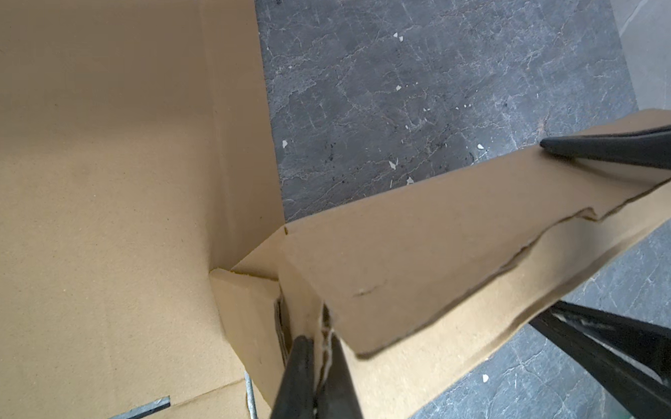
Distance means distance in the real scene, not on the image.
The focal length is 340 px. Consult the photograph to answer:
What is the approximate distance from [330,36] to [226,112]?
0.403 ft

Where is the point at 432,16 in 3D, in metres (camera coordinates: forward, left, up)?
(0.362, -0.108, 0.203)

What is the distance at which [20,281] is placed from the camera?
0.649ft

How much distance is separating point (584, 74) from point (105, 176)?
0.614 meters

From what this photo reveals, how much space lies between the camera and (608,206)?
5.78 inches

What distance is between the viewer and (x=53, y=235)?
0.205 meters

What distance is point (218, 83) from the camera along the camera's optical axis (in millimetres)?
251

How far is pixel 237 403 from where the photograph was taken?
0.255 metres

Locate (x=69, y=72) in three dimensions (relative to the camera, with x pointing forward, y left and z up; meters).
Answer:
(0.206, 0.179, 0.086)

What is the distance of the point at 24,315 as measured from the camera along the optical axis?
0.199 meters

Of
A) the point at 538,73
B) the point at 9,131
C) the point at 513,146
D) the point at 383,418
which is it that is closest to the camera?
the point at 383,418

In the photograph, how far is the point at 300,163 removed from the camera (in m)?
0.284

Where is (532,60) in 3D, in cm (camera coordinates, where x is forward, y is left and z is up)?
(44.2, -26.0, 18.6)

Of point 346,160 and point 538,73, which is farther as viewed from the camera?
point 538,73

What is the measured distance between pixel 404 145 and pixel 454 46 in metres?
0.139

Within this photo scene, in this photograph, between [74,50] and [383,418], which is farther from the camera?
[74,50]

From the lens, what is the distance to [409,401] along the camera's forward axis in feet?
0.396

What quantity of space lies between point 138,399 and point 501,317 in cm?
22.4

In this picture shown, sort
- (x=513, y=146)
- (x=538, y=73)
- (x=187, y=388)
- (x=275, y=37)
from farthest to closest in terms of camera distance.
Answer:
(x=538, y=73) > (x=513, y=146) > (x=275, y=37) > (x=187, y=388)

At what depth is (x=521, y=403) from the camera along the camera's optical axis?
0.398m

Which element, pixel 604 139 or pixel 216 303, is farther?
pixel 216 303

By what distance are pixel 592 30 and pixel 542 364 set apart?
465 mm

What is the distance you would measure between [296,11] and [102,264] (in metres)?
0.242
